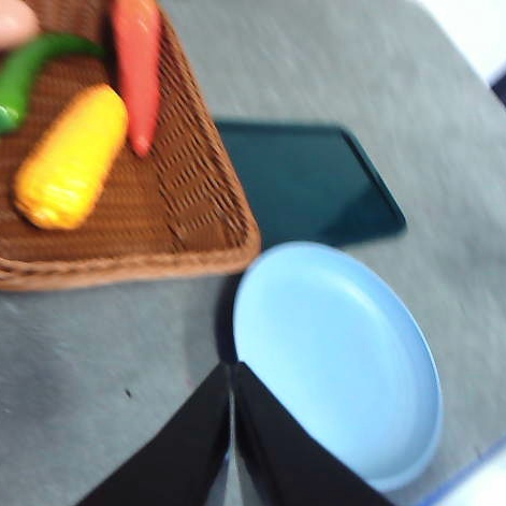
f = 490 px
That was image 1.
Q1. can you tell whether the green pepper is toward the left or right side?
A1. left

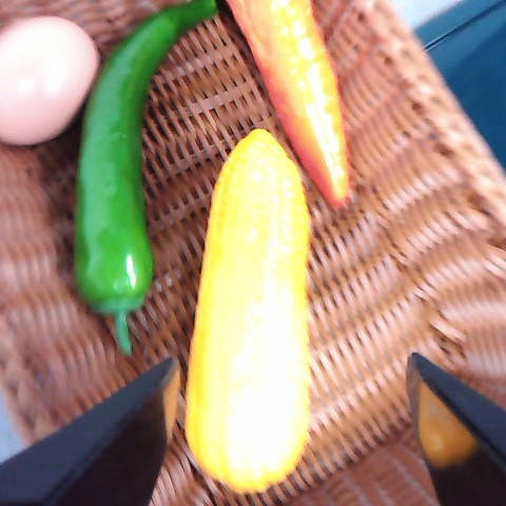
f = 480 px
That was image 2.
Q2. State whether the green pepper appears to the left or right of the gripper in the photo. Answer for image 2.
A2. left

